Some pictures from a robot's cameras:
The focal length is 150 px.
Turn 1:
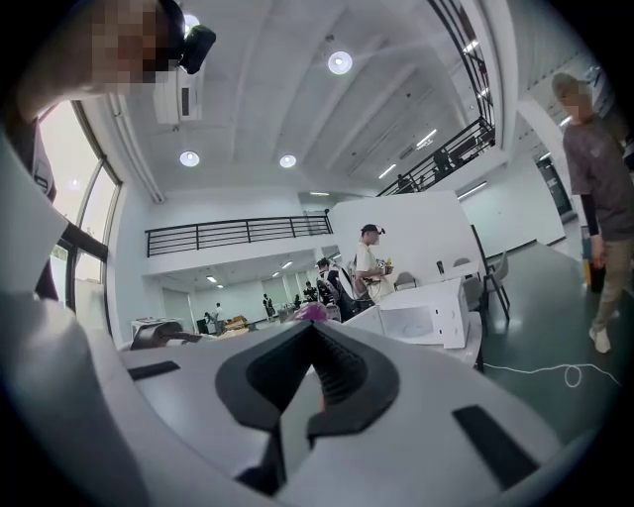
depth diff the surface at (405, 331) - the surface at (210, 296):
-5.3 m.
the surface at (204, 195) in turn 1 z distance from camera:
4.1 m.
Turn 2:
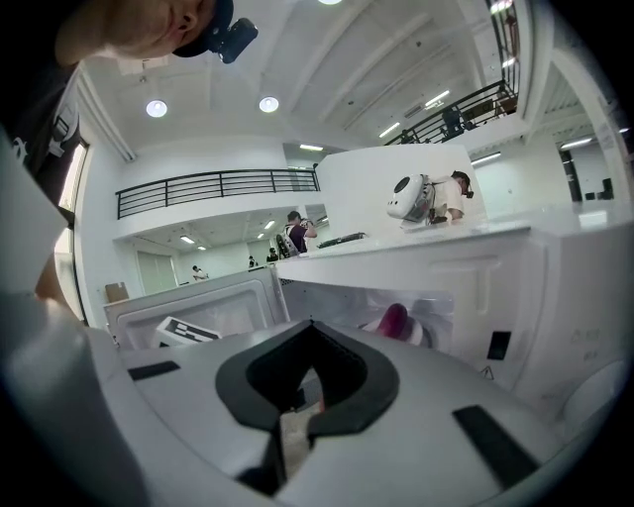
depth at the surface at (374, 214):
3.2 m.
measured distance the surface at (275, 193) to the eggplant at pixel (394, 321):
4.5 m.
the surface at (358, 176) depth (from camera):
3.4 m.
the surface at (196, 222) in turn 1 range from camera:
3.7 m.
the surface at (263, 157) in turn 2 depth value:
4.1 m.
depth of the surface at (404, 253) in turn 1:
3.3 m.
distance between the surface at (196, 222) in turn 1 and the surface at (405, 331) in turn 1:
5.2 m.
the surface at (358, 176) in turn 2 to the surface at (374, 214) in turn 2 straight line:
1.0 m.
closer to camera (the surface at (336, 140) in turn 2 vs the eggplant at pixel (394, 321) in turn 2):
The eggplant at pixel (394, 321) in turn 2.
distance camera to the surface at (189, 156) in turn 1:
2.8 m.
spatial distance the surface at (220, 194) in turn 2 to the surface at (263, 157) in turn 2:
1.7 m.
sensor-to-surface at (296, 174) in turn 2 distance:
4.5 m.
